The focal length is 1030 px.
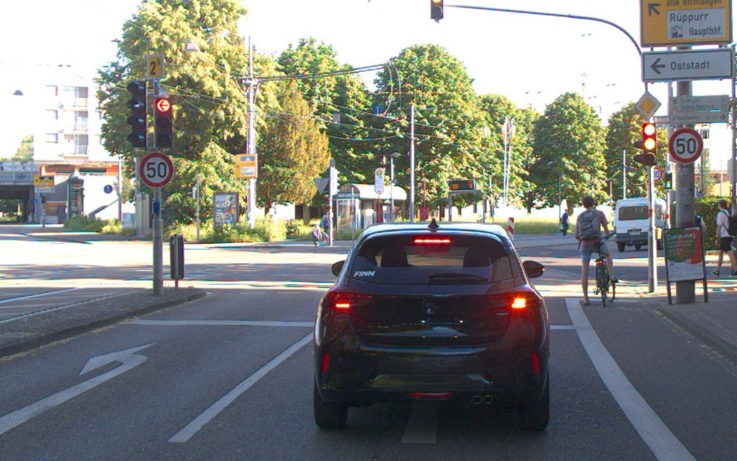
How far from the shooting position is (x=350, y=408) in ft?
24.8

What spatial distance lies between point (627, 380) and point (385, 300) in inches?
134

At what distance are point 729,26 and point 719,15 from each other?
0.80 ft

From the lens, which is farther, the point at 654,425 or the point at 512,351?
the point at 654,425

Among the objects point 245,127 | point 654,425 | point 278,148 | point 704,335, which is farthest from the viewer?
point 278,148

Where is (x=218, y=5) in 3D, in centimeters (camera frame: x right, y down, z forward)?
(-892, -1279, 6242)

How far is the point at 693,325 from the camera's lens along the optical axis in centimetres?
1337

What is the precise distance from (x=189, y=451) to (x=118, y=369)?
11.8 feet

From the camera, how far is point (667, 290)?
2003 cm

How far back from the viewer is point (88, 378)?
968 cm

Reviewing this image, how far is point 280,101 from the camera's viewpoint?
6487cm

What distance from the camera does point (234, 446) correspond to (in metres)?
6.93

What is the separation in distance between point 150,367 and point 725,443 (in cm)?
588

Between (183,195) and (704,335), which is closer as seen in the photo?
(704,335)

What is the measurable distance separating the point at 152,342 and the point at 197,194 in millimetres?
48925

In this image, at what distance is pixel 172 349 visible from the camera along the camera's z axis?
38.8 feet

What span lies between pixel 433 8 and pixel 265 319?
8.32m

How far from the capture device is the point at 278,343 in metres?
12.3

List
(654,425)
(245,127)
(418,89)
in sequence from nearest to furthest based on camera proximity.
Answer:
(654,425) < (245,127) < (418,89)

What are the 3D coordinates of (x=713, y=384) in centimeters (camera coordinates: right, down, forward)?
(315, 134, 914)

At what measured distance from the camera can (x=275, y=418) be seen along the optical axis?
7.83 m

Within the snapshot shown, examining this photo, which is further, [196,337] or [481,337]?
[196,337]

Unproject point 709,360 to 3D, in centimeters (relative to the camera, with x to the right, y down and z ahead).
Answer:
(361, 131, 1063)
